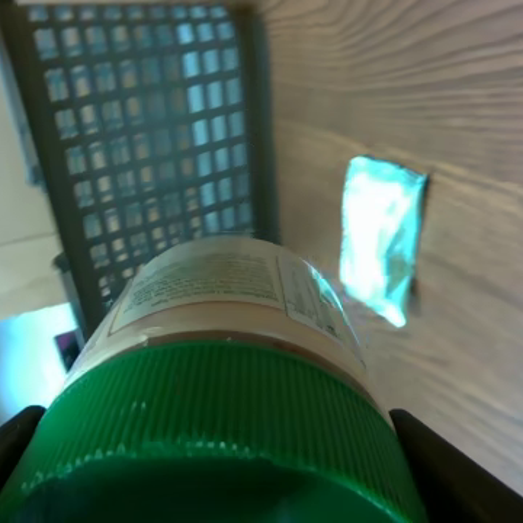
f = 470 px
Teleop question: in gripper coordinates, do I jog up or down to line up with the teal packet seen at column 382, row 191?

down

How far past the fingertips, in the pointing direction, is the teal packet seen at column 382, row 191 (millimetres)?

about 293 millimetres

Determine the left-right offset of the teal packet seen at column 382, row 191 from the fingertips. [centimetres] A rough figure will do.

13 centimetres right

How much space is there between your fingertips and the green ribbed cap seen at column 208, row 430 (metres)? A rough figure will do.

about 0.04 metres

